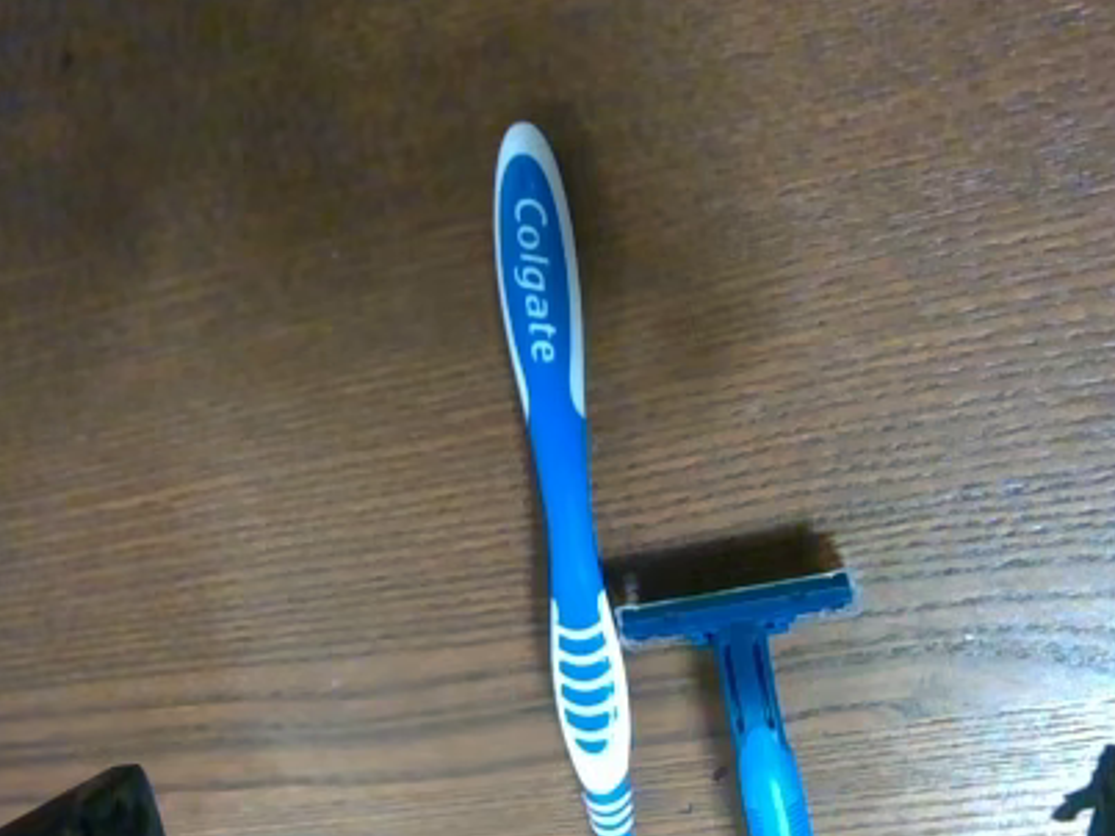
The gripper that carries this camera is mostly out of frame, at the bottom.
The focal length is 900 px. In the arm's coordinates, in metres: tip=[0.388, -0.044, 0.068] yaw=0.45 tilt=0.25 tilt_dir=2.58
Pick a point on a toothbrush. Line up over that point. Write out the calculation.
Toothbrush: pixel (551, 369)
Spot straight below the gripper: (642, 604)
Offset right in the image ≈ -0.015 m
Offset up in the image ≈ 0.042 m
Image right, in the arm's axes = (cos(yaw), sin(yaw)) = (cos(0.45), sin(0.45)) = (0.900, 0.435)
Image up, in the arm's axes = (-sin(yaw), cos(yaw)) = (-0.435, 0.900)
Move = offset right · image right + offset up · image up = -0.015 · (0.900, 0.435) + 0.042 · (-0.435, 0.900) = (-0.032, 0.031) m
Goal = tip + move = (0.388, -0.044) + (-0.032, 0.031) = (0.356, -0.013) m
Length of the move = √((-0.032)² + 0.031²) = 0.045 m
Lined up before the move (within 0.02 m)? 0.045 ≥ 0.02, so no
